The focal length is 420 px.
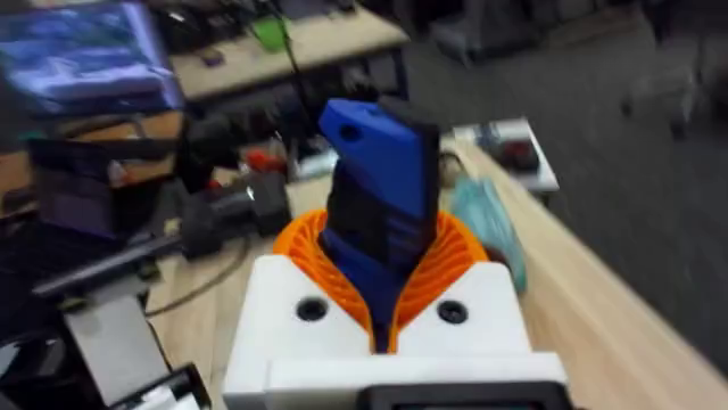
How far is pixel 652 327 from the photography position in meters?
0.574

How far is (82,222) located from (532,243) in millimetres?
1054

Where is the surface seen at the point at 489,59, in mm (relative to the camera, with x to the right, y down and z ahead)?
(1034, -1194, 3562)

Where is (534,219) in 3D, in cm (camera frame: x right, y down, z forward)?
(31.5, 3.8, 79.5)

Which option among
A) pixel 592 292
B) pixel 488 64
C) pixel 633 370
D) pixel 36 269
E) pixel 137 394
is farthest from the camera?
pixel 488 64

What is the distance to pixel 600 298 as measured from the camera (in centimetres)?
62.6

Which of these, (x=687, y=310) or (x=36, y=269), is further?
(x=687, y=310)

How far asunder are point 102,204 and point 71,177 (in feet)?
0.351

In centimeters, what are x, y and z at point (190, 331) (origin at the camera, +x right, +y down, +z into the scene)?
(-30.9, 23.0, 72.0)

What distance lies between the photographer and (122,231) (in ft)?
3.438

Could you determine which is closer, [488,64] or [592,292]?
[592,292]

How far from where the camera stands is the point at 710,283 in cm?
148.8

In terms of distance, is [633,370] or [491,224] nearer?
[633,370]

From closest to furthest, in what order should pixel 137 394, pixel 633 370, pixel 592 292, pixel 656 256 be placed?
pixel 137 394, pixel 633 370, pixel 592 292, pixel 656 256

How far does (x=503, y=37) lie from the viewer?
11.778ft

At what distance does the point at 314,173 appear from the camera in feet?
3.882

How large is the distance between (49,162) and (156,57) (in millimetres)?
538

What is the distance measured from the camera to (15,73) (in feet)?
4.499

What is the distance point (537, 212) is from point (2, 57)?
5.468 ft

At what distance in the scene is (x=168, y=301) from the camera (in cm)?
78.4

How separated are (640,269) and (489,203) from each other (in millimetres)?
1240

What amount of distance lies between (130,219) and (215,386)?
656mm

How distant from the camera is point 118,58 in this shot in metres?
1.380
